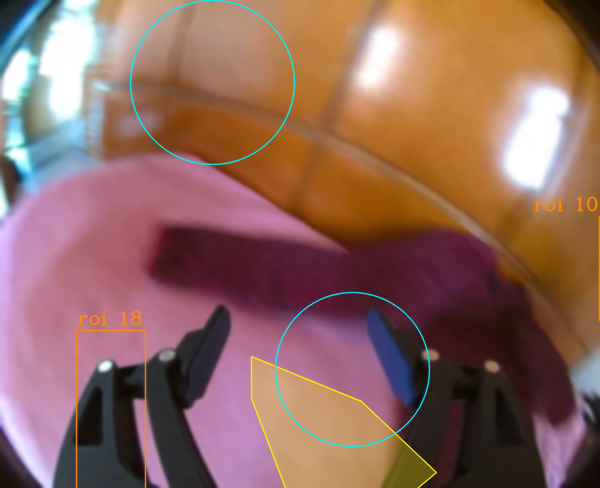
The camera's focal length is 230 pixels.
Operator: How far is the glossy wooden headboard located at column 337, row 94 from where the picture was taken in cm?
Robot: 32.9 cm
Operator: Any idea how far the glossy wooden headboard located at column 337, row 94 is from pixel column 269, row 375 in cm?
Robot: 41.7 cm
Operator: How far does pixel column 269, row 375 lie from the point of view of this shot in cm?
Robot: 19.3 cm
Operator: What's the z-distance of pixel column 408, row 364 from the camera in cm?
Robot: 7.0 cm
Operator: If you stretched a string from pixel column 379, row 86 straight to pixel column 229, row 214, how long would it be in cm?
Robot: 32.0 cm
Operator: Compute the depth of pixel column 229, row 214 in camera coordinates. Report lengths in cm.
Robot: 34.1 cm
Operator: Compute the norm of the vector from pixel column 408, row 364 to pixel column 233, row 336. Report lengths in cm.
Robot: 18.2 cm
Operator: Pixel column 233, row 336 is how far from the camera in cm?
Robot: 21.2 cm
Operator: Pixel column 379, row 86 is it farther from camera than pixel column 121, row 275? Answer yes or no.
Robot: yes
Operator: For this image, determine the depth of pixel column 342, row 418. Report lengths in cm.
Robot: 17.7 cm
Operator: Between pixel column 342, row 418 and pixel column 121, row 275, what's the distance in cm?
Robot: 28.3 cm
